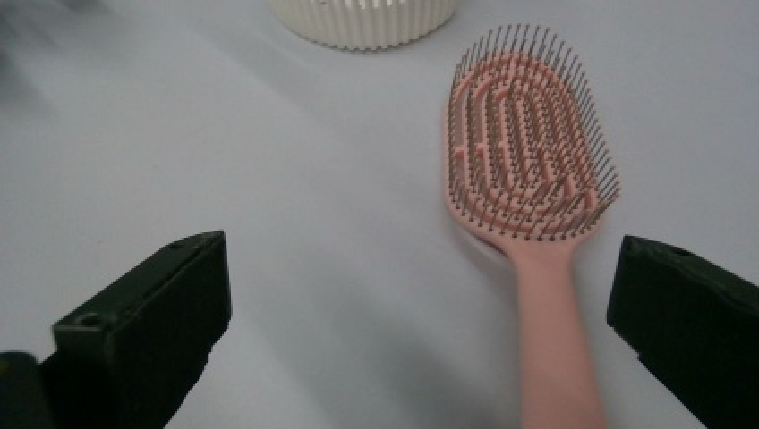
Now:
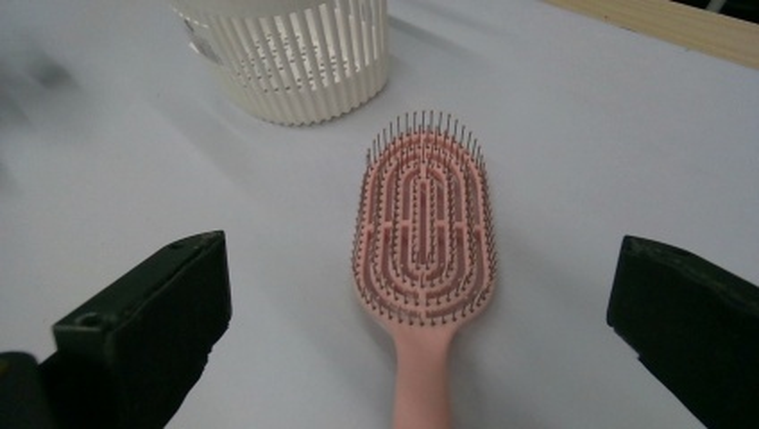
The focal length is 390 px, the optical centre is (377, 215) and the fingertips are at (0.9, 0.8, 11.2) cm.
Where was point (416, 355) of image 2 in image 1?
[537, 269]
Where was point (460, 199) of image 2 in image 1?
[555, 121]
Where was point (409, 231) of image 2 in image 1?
[504, 152]
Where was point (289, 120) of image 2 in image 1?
[352, 44]
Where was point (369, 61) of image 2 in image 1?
out of view
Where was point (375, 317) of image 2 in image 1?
[482, 233]
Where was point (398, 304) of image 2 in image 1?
[505, 221]
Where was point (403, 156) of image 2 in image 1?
[492, 76]
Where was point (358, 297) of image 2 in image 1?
[458, 216]
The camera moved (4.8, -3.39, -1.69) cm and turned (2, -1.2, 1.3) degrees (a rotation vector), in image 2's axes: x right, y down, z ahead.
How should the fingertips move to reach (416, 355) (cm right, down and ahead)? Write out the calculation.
In image 1: (537, 269)
Lens distortion: small
With the camera's turn undone = (537, 269) rotated by (-2, 1.2, -1.3) degrees = (549, 280)
Disparity in x = 549 - 416 = 133 px
Pixels from centre = 549 - 377 = 172 px
Depth = (focal length * move right - pixels from centre * move ahead) / disparity = (390 * 4.8 - 172 * (-1.69)) / 133 = (1872 - (-290.68)) / 133 = 2162.68 / 133 = 16.3 cm
Right of the camera = (x - centre x) * depth / focal length = (416 - 377) * 16.3 / 390 = 1.6 cm
Down from the camera = (y - centre y) * depth / focal length = (355 - 215) * 16.3 / 390 = 5.9 cm
From the fingertips = (right, down, depth) - fingertips = (1.6, 5.9, 16.3) - (0.9, 0.8, 11.2) = (0.7, 5.1, 5.1) cm
Between the fingers? no
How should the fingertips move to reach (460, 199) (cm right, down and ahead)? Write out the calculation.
In image 1: (555, 121)
Lens distortion: small
With the camera's turn undone = (555, 121) rotated by (-2, 1.2, -1.3) degrees = (561, 130)
Disparity in x = 561 - 460 = 101 px
Pixels from centre = 561 - 377 = 184 px
Depth = (focal length * move right - pixels from centre * move ahead) / disparity = (390 * 4.8 - 184 * (-1.69)) / 101 = (1872 - (-310.96)) / 101 = 2182.96 / 101 = 21.6 cm
Right of the camera = (x - centre x) * depth / focal length = (460 - 377) * 21.6 / 390 = 4.6 cm
Down from the camera = (y - centre y) * depth / focal length = (199 - 215) * 21.6 / 390 = -0.9 cm
From the fingertips = (right, down, depth) - fingertips = (4.6, -0.9, 21.6) - (0.9, 0.8, 11.2) = (3.7, -1.7, 10.4) cm
Between the fingers? no
